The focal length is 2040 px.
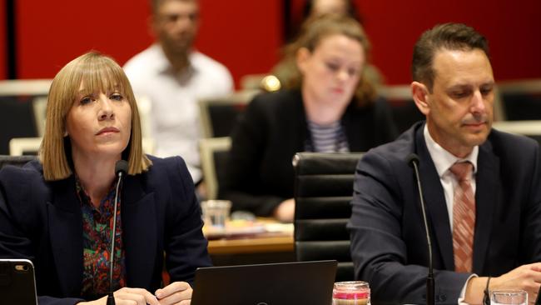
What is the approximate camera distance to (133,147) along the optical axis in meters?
6.02

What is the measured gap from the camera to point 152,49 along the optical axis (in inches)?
523

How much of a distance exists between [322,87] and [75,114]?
4.34 meters

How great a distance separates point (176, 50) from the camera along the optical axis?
13086 millimetres

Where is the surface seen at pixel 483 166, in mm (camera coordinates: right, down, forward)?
(677, 44, 6457)

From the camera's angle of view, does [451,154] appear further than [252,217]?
No

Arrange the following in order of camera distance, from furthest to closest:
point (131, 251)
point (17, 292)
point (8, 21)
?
point (8, 21) → point (131, 251) → point (17, 292)

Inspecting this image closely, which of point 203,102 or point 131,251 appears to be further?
point 203,102

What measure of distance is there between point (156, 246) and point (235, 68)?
9763mm

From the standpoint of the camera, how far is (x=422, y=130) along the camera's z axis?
6.65m

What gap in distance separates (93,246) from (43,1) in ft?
29.5

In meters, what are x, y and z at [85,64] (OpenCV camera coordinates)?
(-0.53, -0.25, 5.81)

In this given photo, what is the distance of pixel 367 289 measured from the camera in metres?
5.06

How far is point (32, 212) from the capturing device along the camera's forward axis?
18.9 feet

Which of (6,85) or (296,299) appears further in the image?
(6,85)

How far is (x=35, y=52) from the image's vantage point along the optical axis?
48.4 feet

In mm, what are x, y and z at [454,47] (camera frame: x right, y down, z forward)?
(577, -328, 6398)

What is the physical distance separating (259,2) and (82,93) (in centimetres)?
1008

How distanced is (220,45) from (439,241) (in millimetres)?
9525

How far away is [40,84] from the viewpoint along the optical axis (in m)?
11.7

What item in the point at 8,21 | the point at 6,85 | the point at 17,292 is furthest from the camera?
the point at 8,21

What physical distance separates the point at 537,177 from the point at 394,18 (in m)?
9.88

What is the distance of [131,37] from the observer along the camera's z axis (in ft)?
49.4
